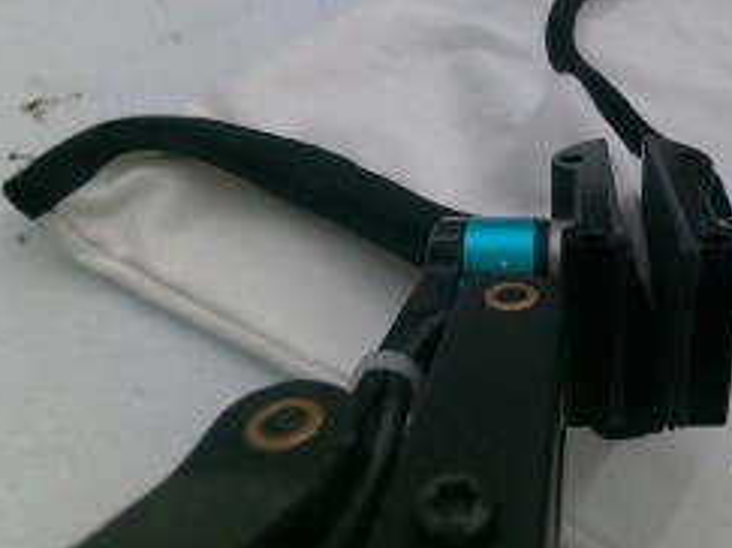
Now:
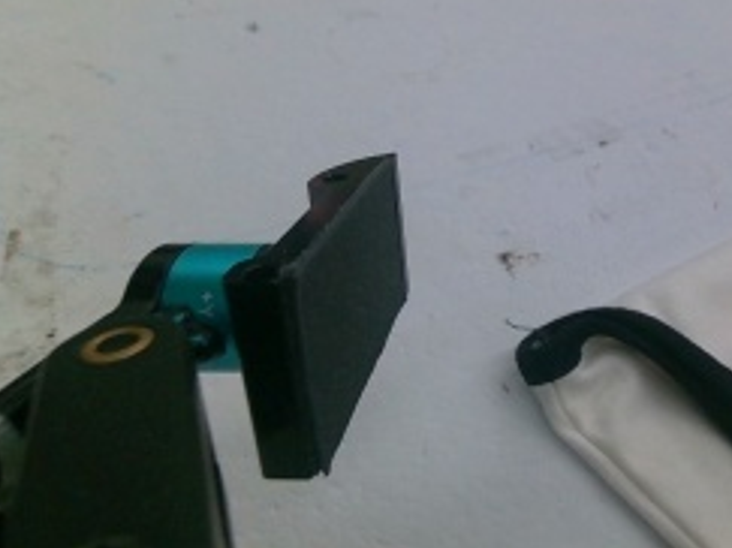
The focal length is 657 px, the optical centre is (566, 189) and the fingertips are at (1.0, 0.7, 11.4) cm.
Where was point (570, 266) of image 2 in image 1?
[124, 97]
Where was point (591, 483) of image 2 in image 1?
[129, 304]
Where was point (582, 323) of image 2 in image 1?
[94, 140]
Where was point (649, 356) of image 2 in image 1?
[196, 158]
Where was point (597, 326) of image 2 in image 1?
[114, 142]
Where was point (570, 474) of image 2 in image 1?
[104, 302]
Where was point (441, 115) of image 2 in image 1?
out of view
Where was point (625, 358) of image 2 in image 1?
[165, 167]
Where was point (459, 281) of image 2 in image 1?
out of view
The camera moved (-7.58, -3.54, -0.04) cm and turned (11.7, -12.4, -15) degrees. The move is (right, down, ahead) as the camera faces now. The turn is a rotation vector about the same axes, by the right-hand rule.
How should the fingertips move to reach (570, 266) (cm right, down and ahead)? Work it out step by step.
In image 1: (124, 97)
Lens distortion: small
Without the rotation = (124, 97) rotated by (-11.7, 12.4, 15) degrees = (329, 153)
Shift in x = 329 - 570 = -241 px
Pixels from centre = 329 - 566 = -237 px
Depth = (focal length × move right - pixels from centre × move ahead) / shift = (657 × (-7.58) - (-237) × (-0.04)) / (-241) = (-4980.06 - 9.48) / (-241) = -4989.54 / (-241) = 20.7 cm
Right of the camera = (x - centre x) × depth / focal length = (570 - 566) × 20.7 / 657 = 0.1 cm
Down from the camera = (y - centre y) × depth / focal length = (266 - 189) × 20.7 / 657 = 2.4 cm
Offset = (right, down, depth) - fingertips = (0.1, 2.4, 20.7) - (1.0, 0.7, 11.4) = (-0.9, 1.7, 9.3) cm
Would the fingertips close on that exact spot? no
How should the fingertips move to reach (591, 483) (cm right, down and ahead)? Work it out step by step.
In image 1: (129, 304)
Lens distortion: small
Without the rotation = (129, 304) rotated by (-11.7, 12.4, 15) degrees = (268, 333)
Shift in x = 268 - 591 = -323 px
Pixels from centre = 268 - 566 = -298 px
Depth = (focal length × move right - pixels from centre × move ahead) / shift = (657 × (-7.58) - (-298) × (-0.04)) / (-323) = (-4980.06 - 11.92) / (-323) = -4991.98 / (-323) = 15.5 cm
Right of the camera = (x - centre x) × depth / focal length = (591 - 566) × 15.5 / 657 = 0.6 cm
Down from the camera = (y - centre y) × depth / focal length = (483 - 189) × 15.5 / 657 = 6.9 cm
Offset = (right, down, depth) - fingertips = (0.6, 6.9, 15.5) - (1.0, 0.7, 11.4) = (-0.4, 6.2, 4.1) cm
Would the fingertips close on that exact spot? no
